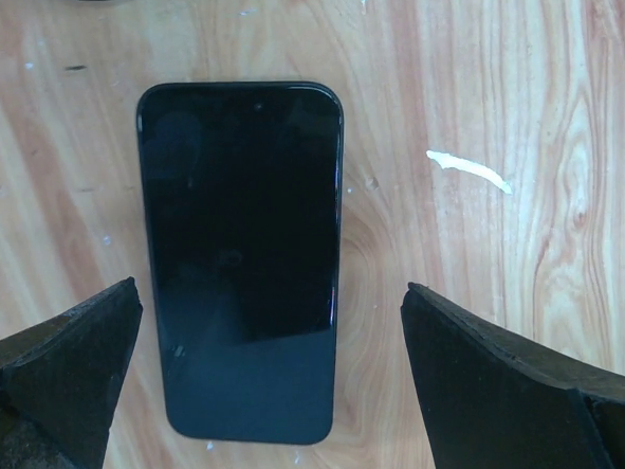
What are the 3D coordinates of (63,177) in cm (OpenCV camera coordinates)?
(-9.5, -2.2, 16.8)

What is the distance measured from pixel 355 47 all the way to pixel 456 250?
0.270ft

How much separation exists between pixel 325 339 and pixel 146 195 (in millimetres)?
87

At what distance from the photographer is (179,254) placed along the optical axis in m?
0.171

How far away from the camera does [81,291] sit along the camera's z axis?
182mm

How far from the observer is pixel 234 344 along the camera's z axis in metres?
0.181

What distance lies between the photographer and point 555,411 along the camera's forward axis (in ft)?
0.239

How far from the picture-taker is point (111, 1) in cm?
15.0

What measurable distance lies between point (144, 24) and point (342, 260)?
0.110 metres

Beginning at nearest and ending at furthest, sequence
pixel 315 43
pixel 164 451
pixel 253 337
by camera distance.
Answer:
pixel 315 43
pixel 253 337
pixel 164 451

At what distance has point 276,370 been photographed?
18.3 cm

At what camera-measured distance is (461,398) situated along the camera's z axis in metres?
0.107

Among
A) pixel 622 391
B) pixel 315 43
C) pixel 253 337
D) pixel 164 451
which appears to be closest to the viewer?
pixel 622 391

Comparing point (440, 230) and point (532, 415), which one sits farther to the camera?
point (440, 230)

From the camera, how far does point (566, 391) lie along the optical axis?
72 mm

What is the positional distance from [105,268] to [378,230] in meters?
0.109

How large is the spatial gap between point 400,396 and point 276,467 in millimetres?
67

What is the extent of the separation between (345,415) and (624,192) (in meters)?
0.137

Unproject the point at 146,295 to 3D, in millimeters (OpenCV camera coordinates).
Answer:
(-68, 25, 182)

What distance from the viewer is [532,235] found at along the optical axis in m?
0.176

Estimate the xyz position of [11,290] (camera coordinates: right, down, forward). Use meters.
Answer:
(-0.127, 0.024, 0.182)

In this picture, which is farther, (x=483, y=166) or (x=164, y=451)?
(x=164, y=451)

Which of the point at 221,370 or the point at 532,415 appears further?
the point at 221,370
